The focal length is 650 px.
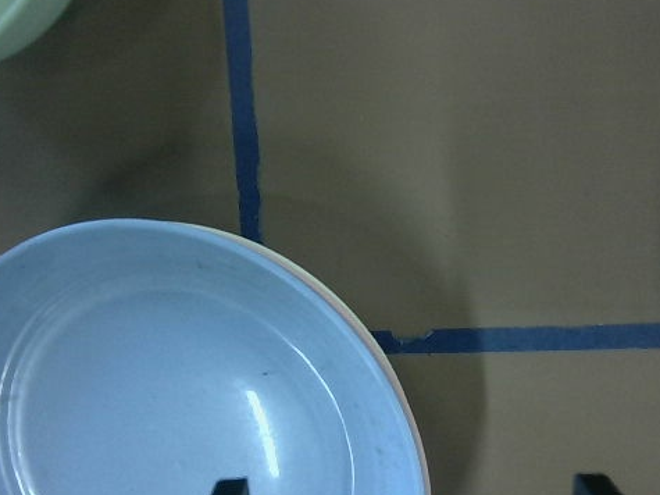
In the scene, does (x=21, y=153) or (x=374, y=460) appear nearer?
(x=374, y=460)

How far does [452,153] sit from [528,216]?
0.123ft

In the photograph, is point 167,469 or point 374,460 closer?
point 374,460

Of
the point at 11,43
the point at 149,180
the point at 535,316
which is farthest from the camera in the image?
the point at 149,180

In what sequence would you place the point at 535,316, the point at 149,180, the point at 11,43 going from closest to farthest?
the point at 11,43, the point at 535,316, the point at 149,180

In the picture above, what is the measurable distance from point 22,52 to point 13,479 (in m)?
0.177

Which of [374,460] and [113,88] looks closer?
[374,460]

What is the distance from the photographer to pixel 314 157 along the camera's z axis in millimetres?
254

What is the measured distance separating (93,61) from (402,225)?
0.139 meters

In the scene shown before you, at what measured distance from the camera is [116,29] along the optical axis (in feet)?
0.858

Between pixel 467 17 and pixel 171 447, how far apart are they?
0.207 m

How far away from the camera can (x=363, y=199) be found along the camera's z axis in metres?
0.253

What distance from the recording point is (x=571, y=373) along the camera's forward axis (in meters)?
0.247

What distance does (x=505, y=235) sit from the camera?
9.66 inches

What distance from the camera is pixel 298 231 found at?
0.259m

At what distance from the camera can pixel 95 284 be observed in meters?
0.253

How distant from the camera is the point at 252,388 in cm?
26.0

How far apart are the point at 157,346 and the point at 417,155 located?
0.129 m

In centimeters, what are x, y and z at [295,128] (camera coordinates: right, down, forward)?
(-1.3, -4.6, 25.4)

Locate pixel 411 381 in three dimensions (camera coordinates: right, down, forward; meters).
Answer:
(0.033, 0.054, 0.257)

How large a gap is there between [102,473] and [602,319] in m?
0.215

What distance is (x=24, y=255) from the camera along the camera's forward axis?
234 millimetres

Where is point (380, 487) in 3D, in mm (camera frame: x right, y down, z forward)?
(19, 91, 241)
